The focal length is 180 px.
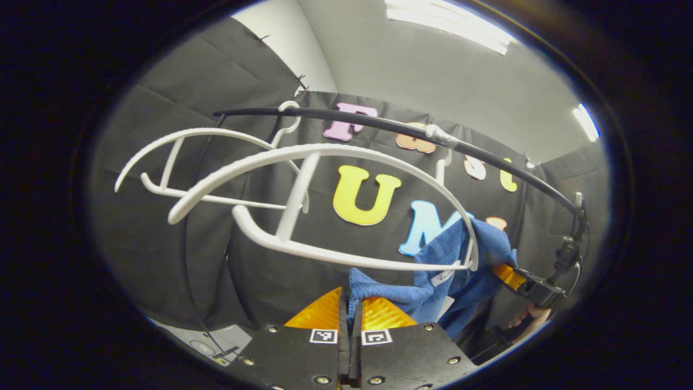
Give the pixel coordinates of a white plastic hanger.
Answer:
(324, 205)

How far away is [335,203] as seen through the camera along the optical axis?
88.4cm

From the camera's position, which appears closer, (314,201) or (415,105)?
(314,201)

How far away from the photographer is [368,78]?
7.029ft

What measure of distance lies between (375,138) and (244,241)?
1.000 m

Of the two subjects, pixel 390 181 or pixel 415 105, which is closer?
pixel 390 181

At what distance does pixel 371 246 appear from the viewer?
2.624 ft

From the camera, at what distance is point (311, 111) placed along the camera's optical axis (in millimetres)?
225

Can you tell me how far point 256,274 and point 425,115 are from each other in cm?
154.3

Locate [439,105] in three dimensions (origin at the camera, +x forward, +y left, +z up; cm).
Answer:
(220.4, -156.3, 174.7)

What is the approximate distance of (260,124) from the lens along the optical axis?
0.885 meters

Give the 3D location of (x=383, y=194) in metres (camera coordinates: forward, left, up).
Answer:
(0.881, -0.188, 0.019)

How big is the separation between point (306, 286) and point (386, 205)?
0.614 m

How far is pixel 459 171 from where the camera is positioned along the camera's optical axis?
2.799 ft

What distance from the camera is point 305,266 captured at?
0.748 meters

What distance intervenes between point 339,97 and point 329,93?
0.292ft

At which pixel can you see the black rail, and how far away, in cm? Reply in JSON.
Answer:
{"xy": [486, 156], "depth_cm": 17.6}

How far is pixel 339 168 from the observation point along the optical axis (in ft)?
3.044
